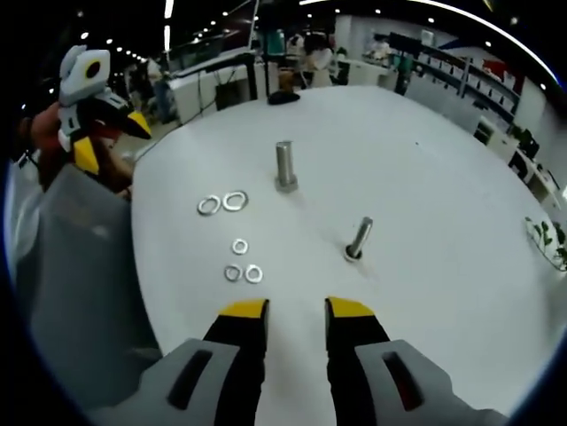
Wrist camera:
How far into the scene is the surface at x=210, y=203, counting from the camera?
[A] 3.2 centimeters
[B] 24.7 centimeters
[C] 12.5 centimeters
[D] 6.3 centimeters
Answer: B
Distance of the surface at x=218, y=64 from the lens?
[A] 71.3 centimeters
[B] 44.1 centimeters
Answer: B
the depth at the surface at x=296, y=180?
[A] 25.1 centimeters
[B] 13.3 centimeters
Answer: A
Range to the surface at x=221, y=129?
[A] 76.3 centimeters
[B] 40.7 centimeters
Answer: B
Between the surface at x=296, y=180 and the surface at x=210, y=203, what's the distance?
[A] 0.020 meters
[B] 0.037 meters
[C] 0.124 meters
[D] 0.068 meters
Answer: C
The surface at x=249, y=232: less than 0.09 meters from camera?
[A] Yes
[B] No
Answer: B
